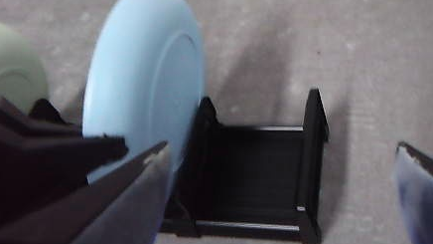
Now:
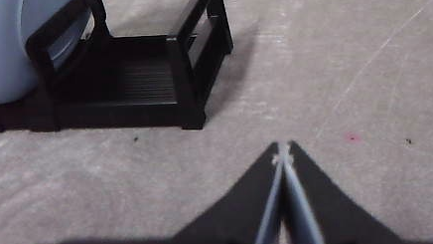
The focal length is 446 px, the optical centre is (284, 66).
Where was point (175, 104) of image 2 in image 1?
[297, 230]
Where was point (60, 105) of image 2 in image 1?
[200, 223]
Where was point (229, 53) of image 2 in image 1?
[327, 142]
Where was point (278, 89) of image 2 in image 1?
[380, 198]
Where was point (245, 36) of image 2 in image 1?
[339, 117]
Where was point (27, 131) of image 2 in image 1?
[174, 236]
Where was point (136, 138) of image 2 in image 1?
out of view
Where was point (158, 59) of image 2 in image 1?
[264, 147]
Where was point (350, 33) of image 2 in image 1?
out of view
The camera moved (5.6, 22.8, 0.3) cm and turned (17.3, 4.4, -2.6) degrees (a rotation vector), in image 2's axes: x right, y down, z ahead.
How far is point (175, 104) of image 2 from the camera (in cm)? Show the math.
In image 1: (297, 230)
Lens distortion: small
Without the rotation = (297, 230) rotated by (-17.3, -4.4, 2.6) degrees = (249, 408)
Disparity in y = 408 - 104 = 304 px
Pixels from centre = 408 - 66 = 342 px
Depth = (focal length * move down - pixels from centre * move ahead) / disparity = (446 * 22.8 - 342 * 0.3) / 304 = (10168.8 - 102.6) / 304 = 10066.2 / 304 = 33.1 cm
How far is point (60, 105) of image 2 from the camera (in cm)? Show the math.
In image 1: (200, 223)
Lens distortion: small
Without the rotation = (200, 223) rotated by (-17.3, -4.4, 2.6) degrees = (133, 398)
Disparity in y = 398 - 105 = 293 px
Pixels from centre = 398 - 66 = 332 px
Depth = (focal length * move down - pixels from centre * move ahead) / disparity = (446 * 22.8 - 332 * 0.3) / 293 = (10168.8 - 99.6) / 293 = 10069.2 / 293 = 34.4 cm
